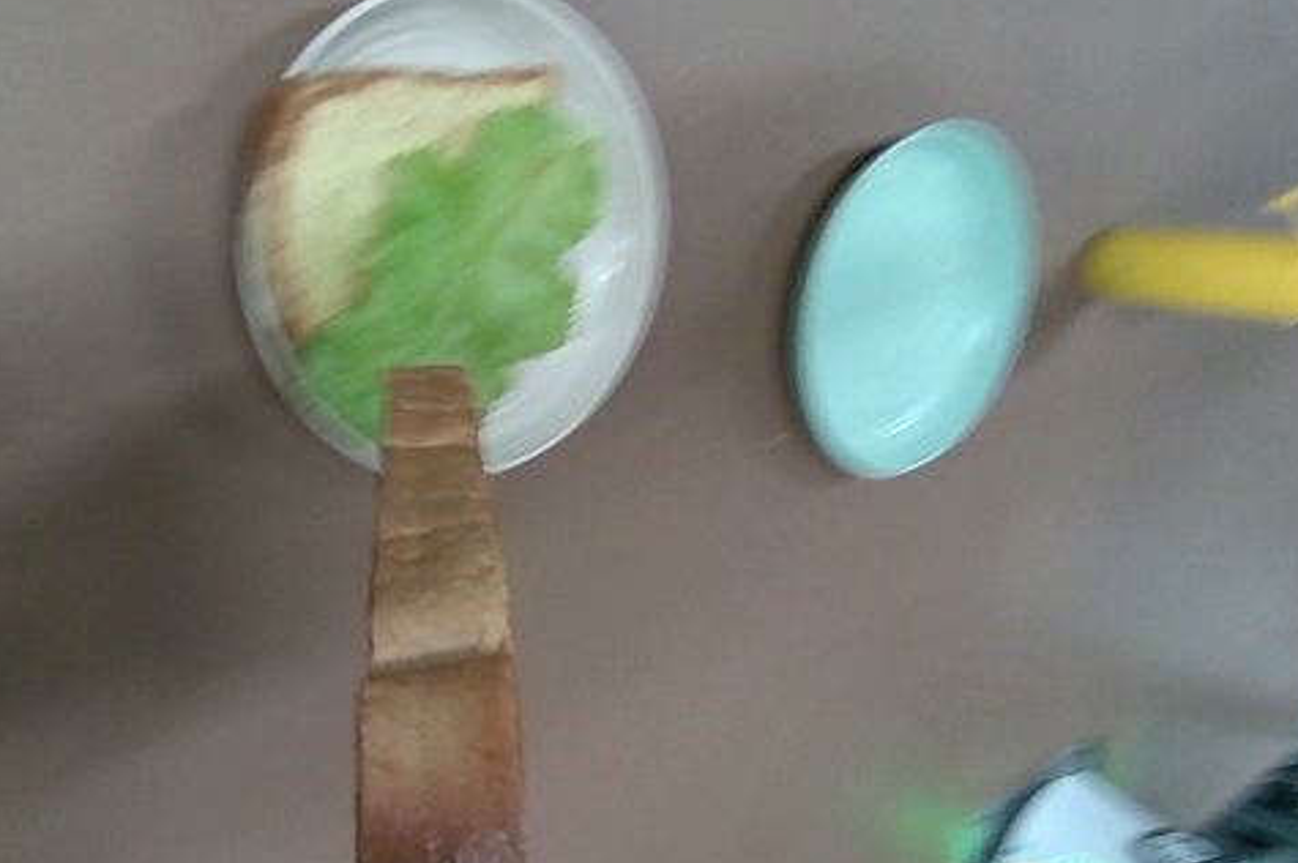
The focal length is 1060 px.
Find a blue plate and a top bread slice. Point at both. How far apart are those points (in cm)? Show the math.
Blue plate: at (919, 288), depth ≈ 64.6 cm
Top bread slice: at (334, 129), depth ≈ 38.5 cm
Gap in the image plane ≈ 31.5 cm
Depth gap = 64.6 − 38.5 = 26.1 cm
Distance = √(gap in the image plane² + depth gap²) = √(31.5² + 26.1²) = 40.9 cm
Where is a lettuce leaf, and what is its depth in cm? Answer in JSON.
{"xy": [468, 288], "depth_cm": 43.5}
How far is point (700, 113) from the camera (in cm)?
52.2
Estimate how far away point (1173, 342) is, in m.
0.866
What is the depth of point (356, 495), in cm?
48.0
